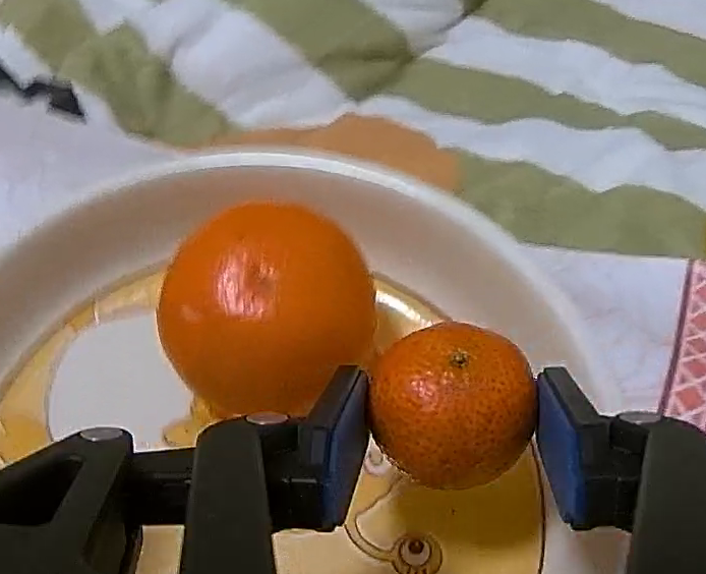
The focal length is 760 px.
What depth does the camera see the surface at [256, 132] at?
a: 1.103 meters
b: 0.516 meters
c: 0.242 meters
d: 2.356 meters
b
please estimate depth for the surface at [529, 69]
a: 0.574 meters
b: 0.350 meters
a
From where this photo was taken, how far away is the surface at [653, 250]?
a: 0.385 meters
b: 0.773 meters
a
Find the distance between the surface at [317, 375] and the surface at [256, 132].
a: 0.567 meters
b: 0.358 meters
b
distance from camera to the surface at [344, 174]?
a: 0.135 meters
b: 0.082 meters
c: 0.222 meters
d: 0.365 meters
c
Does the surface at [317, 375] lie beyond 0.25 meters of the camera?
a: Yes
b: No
b
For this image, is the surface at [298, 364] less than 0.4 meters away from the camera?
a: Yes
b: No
a
